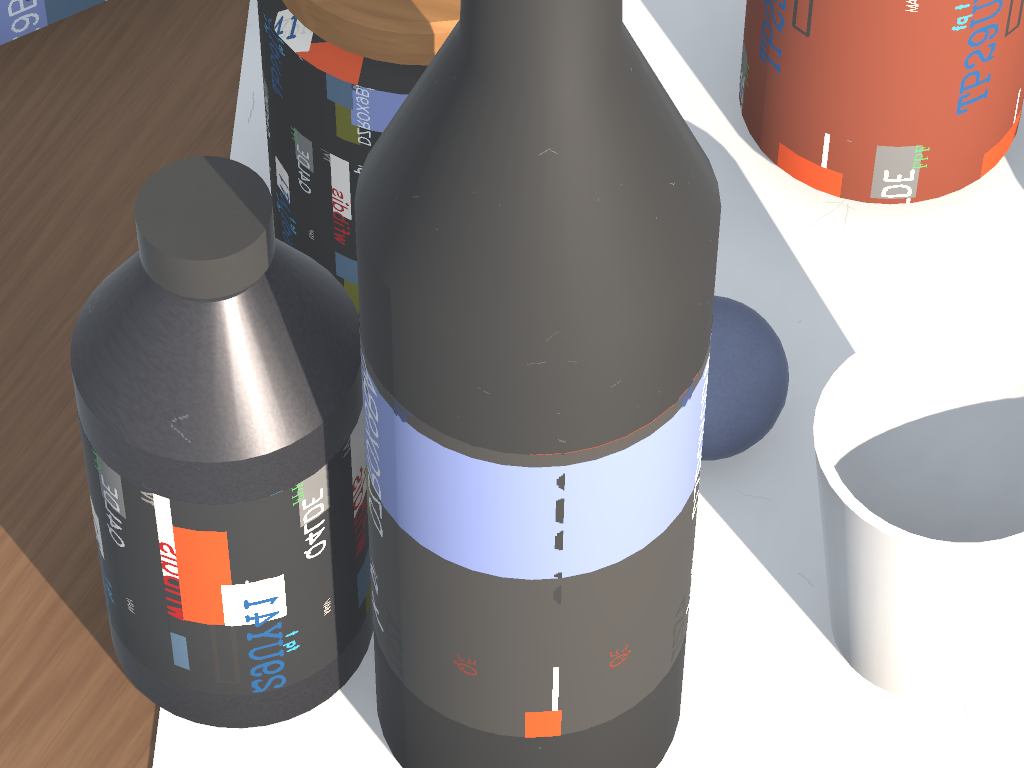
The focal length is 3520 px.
The estimated depth of the bottle at pixel (225, 456) from the camera is 78.1 cm.
Between the spot at pixel (607, 543) and the spot at pixel (83, 291), the nearer to the camera turns out to be the spot at pixel (607, 543).
The camera sees the spot at pixel (232, 681) at a depth of 85.1 cm.
The estimated depth of the spot at pixel (208, 562) from the camera is 81.2 cm.
The segment joining the bottle at pixel (225, 456) and the spot at pixel (522, 750) has a length of 10.6 cm.
The image puts the spot at pixel (120, 631) at a depth of 86.1 cm.
Comparing how far the spot at pixel (522, 750) and the spot at pixel (92, 138) are from the camera, the nearer is the spot at pixel (522, 750).
